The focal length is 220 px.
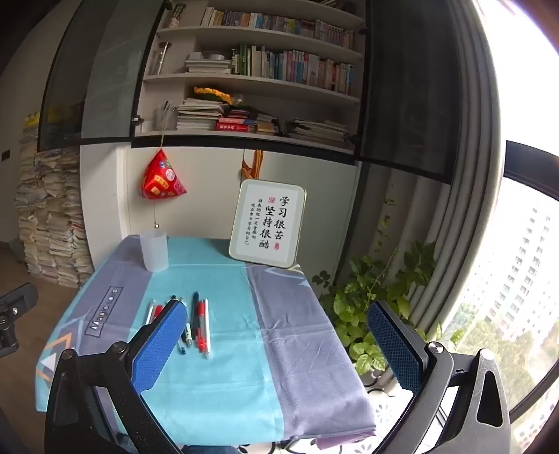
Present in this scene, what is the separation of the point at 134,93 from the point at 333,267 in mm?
1310

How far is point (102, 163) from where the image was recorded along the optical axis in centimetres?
63.9

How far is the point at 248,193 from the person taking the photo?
0.617m

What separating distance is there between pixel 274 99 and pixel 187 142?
0.543m

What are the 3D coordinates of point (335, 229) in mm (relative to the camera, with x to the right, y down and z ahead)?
(283, -45, 1037)

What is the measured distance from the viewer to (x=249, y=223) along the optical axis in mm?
612

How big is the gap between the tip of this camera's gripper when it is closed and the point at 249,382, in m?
0.236

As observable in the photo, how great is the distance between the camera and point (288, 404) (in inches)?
9.57

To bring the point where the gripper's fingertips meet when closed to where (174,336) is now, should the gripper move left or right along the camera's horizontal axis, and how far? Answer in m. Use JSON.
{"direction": "left", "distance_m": 0.052}

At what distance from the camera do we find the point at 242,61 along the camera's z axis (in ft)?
2.483

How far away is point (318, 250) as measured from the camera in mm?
1068

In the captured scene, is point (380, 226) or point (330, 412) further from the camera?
point (380, 226)

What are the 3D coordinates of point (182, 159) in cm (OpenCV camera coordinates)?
(-38.5, -32.1, 77.4)

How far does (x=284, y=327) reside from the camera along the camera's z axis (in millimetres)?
396

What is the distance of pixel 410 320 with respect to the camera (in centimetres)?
64.4

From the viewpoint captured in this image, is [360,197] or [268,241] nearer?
[268,241]

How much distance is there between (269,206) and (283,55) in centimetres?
82.1

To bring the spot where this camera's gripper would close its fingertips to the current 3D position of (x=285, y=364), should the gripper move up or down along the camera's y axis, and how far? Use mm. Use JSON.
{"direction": "down", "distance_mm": 173}

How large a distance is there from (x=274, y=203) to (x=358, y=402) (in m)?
0.528

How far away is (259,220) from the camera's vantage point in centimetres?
61.1

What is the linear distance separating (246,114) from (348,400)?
109.7cm

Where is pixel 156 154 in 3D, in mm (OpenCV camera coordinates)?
(-483, -337, 714)

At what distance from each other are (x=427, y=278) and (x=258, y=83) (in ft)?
3.333

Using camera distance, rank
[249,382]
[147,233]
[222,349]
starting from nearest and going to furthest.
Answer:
[249,382] < [222,349] < [147,233]

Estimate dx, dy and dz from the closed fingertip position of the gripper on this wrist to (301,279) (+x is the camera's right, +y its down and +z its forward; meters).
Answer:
(0.062, 0.072, 0.433)

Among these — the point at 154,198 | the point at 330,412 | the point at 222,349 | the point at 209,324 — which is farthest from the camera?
the point at 154,198
